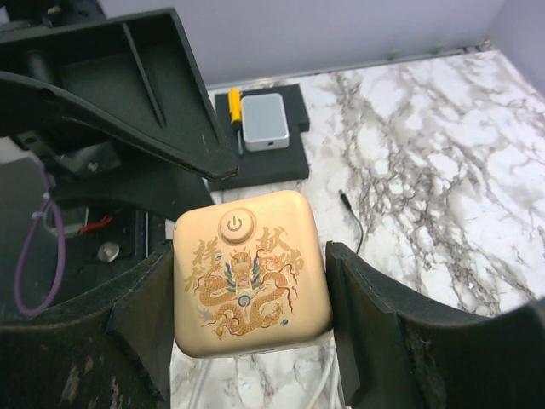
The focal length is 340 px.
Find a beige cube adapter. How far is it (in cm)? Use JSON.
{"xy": [250, 287], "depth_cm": 11.6}
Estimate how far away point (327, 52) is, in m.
0.70
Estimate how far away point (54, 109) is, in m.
0.14
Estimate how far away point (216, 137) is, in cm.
14.9
